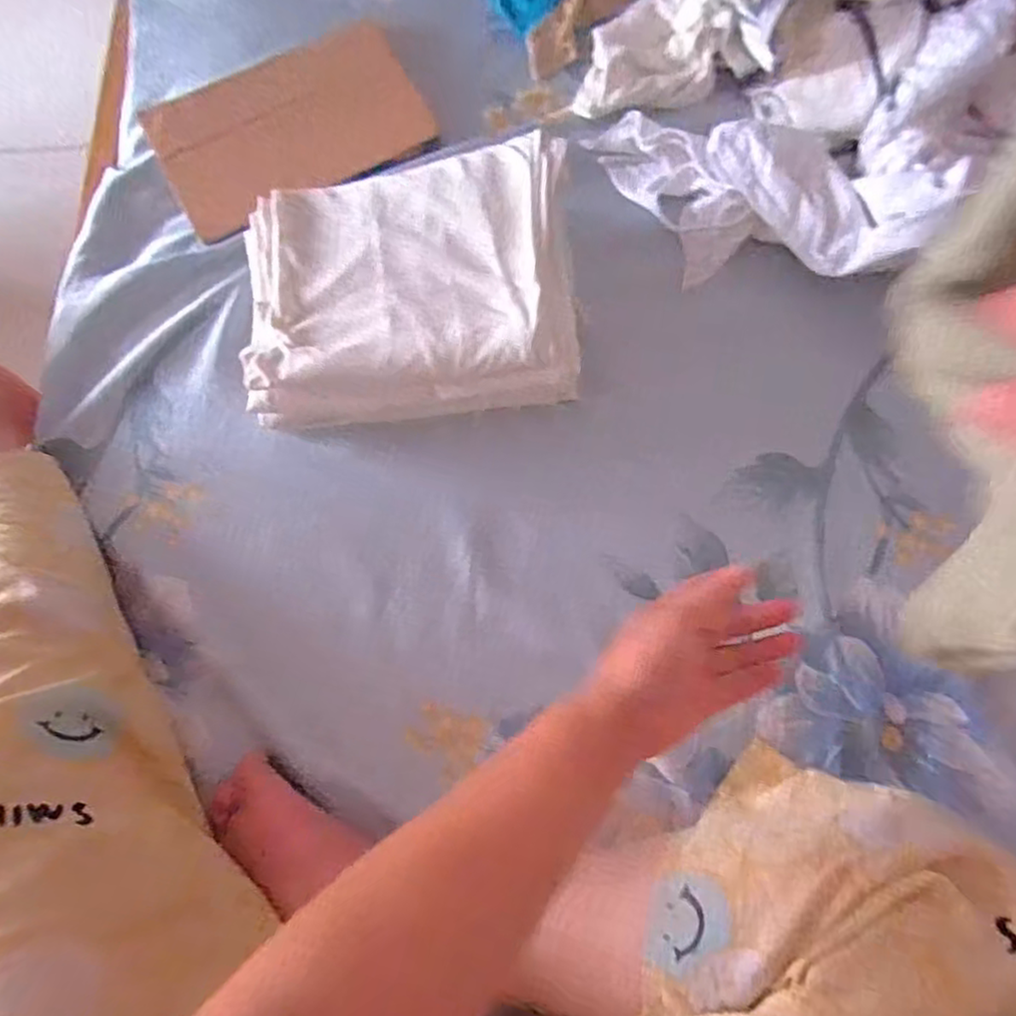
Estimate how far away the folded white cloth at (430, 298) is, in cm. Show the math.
Edge pixels: (250, 278), (573, 278)
Actual size ≈ 26.9 cm
Size in pixels = 573 - 250 = 323 px
Focal length ≈ 680 px
Distance = focal length × actual size / size in pixels = 680 × 26.9 / 323 = 56.6 cm
